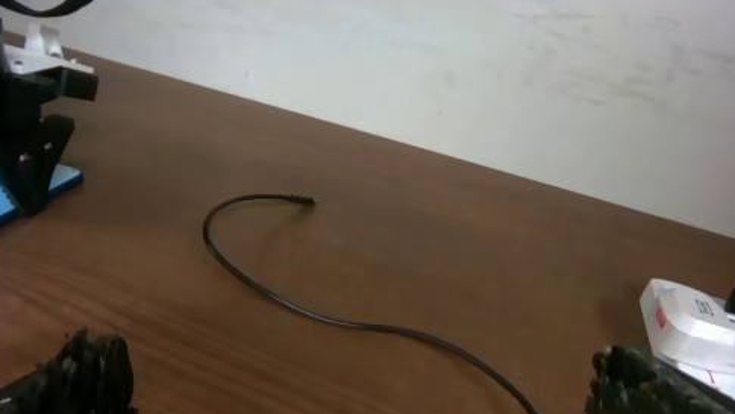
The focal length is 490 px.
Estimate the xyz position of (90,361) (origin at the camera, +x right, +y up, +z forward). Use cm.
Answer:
(-4.6, -2.6, 8.4)

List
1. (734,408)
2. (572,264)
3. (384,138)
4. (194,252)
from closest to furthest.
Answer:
(734,408) → (194,252) → (572,264) → (384,138)

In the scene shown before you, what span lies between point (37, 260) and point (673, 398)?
392mm

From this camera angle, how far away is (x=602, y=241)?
0.513 meters

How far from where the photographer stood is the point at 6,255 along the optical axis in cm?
34.8

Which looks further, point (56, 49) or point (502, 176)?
point (502, 176)

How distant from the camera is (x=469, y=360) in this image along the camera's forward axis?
34.1 centimetres

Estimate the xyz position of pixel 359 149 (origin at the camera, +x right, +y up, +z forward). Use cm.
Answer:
(-0.9, 7.2, 60.5)

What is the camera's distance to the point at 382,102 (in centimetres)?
62.5

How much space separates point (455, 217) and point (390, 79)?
8.22 inches

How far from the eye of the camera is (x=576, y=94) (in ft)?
1.813

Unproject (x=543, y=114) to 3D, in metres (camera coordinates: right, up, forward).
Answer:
(0.208, 0.110, 0.573)

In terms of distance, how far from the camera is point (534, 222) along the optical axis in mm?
523

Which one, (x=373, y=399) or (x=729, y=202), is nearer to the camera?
(x=373, y=399)

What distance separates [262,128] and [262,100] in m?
0.083

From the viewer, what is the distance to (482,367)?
33.6 cm

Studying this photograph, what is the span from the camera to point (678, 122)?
1.755 ft

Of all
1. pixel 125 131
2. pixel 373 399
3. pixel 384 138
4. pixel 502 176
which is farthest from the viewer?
pixel 384 138

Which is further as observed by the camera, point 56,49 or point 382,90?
point 382,90

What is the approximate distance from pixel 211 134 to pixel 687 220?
573 mm

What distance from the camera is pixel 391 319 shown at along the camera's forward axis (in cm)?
36.2

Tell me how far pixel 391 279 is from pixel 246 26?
413 millimetres

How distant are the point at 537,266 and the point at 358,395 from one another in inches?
9.01
